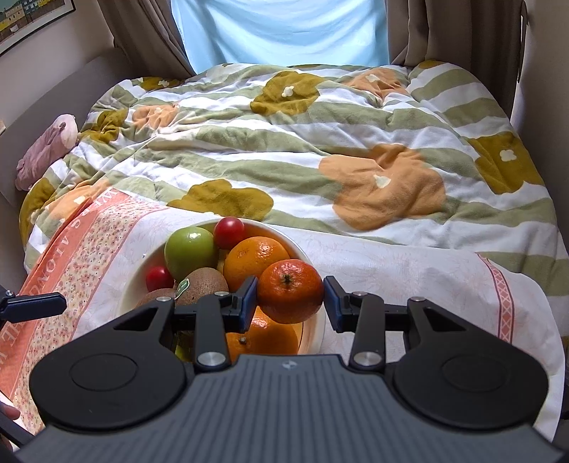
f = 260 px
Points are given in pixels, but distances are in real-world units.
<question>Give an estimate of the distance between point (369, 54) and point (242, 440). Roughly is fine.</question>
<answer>141 cm</answer>
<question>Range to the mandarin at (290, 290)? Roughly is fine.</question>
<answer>About 12 cm.</answer>
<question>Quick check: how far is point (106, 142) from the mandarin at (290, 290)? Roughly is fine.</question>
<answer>Somewhere around 114 cm.</answer>
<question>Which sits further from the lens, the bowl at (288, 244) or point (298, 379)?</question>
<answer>The bowl at (288, 244) is further away.</answer>
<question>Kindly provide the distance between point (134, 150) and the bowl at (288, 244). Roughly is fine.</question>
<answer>That's roughly 93 cm.</answer>
